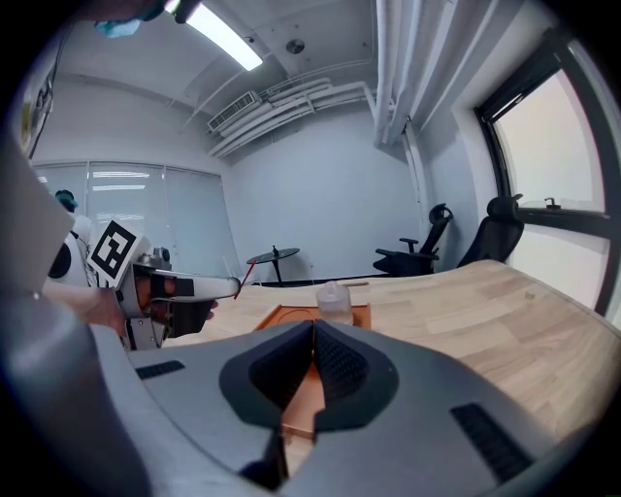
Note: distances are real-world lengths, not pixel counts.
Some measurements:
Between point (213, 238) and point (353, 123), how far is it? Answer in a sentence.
Measured in 3D, the distance from point (353, 123) to point (213, 238) is 288 centimetres.
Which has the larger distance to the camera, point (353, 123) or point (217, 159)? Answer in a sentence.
Measured from the camera, the farther of point (353, 123) and point (217, 159) is point (217, 159).
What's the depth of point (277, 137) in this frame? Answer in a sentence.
The z-distance from the camera to point (277, 137) is 216 centimetres.
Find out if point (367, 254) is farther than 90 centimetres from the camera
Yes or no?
yes
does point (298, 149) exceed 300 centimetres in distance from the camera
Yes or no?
no
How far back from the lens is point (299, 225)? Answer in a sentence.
From the viewpoint of this photo, point (299, 225) is 231 centimetres away.
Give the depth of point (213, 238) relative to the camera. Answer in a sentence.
Point (213, 238) sits 222 centimetres from the camera.
